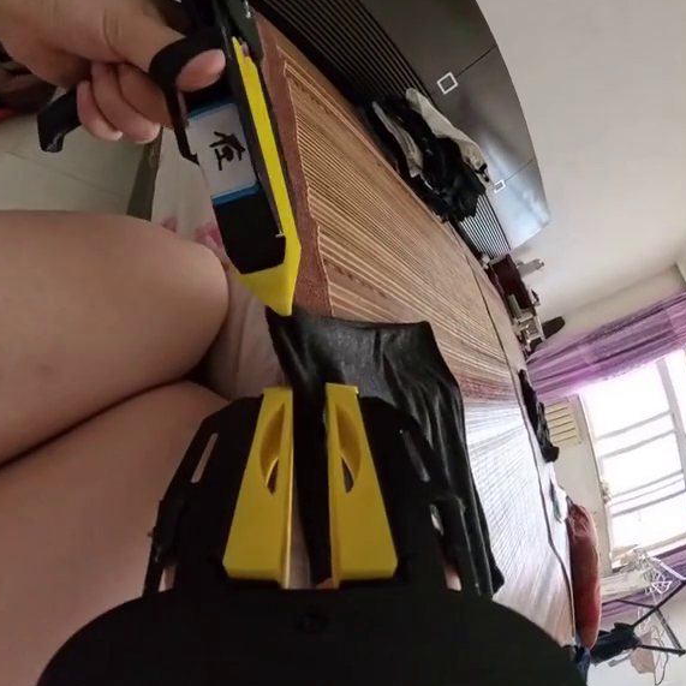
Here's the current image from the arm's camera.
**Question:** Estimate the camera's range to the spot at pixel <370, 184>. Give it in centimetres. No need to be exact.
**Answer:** About 65 cm

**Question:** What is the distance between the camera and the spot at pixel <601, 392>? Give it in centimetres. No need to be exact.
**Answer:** About 365 cm

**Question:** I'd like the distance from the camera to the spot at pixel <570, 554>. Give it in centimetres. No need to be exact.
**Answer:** About 115 cm

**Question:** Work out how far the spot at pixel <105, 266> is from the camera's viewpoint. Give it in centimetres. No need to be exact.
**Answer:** About 15 cm

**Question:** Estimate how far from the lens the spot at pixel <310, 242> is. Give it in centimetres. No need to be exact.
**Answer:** About 35 cm

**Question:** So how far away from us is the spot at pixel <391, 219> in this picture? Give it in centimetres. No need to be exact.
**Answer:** About 66 cm

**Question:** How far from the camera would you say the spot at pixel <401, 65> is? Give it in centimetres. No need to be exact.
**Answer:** About 98 cm

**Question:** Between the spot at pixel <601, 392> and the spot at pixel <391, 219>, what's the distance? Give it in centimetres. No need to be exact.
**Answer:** About 449 cm

